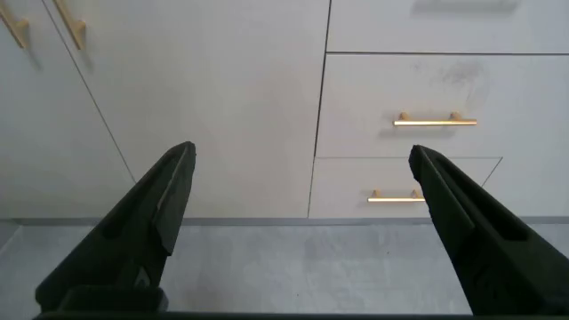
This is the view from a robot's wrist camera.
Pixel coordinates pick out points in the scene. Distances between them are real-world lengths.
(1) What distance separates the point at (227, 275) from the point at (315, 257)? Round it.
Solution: Roughly 25 cm.
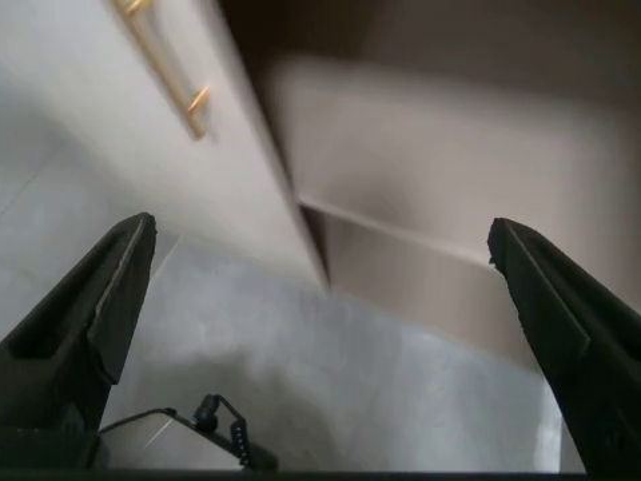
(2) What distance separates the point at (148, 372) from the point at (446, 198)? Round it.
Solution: Roughly 75 cm.
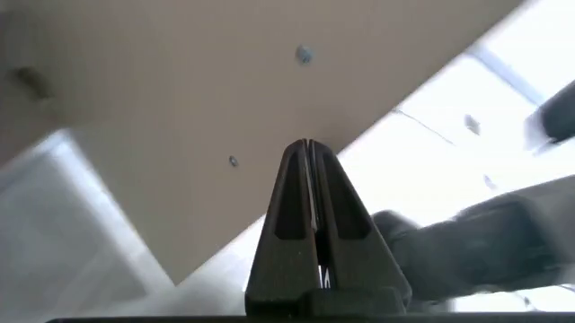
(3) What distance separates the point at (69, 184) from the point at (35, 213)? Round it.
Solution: Roughly 9 cm.
